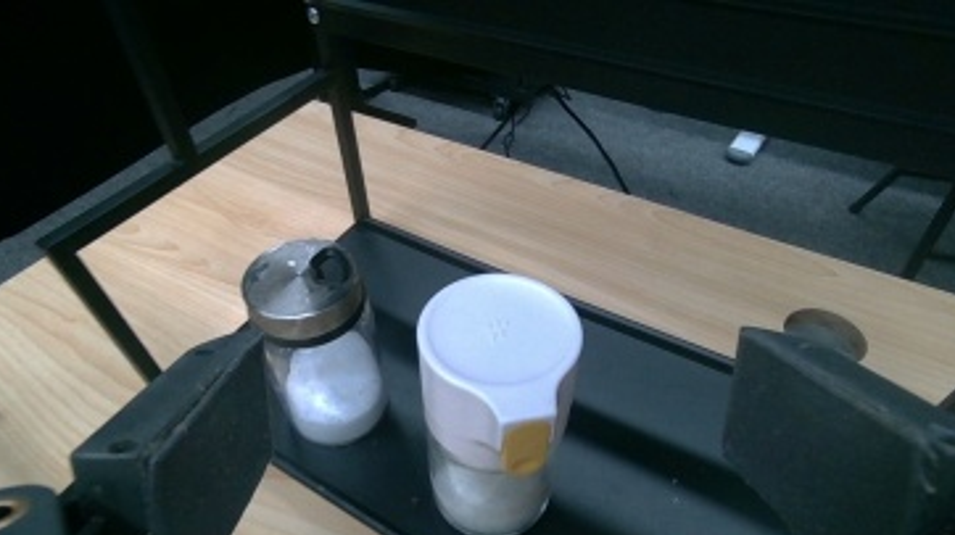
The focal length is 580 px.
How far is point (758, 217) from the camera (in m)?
1.42
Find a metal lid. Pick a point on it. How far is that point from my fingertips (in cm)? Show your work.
Where the fingertips would meet: at (487, 349), depth ≈ 11.2 cm
Metal lid: at (302, 291), depth ≈ 25.7 cm
Forward = object depth - fingertip depth = 25.7 - 11.2 = 14.5 cm
Right of the fingertips ≈ -7.1 cm
Down from the fingertips ≈ -1.8 cm
Total distance = √(forward² + right² + down²) = √(14.5² + (-7.1)² + (-1.8)²) = 16.2 cm
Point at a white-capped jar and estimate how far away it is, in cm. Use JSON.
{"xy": [497, 396], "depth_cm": 18.6}
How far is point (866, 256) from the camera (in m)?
1.30
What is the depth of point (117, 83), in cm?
98.4
